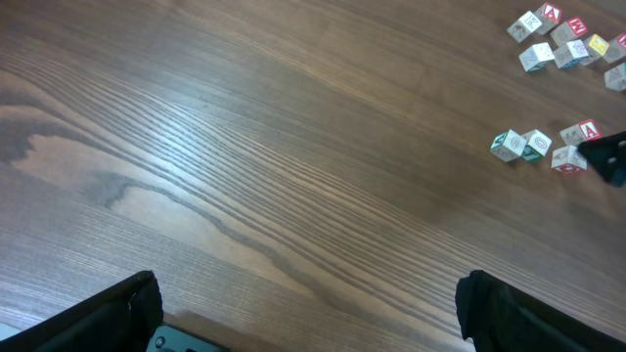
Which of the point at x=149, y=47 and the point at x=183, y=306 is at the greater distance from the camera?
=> The point at x=149, y=47
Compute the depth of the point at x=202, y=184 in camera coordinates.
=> Roughly 393 mm
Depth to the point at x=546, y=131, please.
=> Roughly 489 mm
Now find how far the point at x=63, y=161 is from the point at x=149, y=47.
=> Roughly 182 mm
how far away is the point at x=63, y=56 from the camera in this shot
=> Roughly 407 mm
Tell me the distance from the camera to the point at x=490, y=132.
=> Roughly 473 mm
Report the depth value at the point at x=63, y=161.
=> Roughly 376 mm
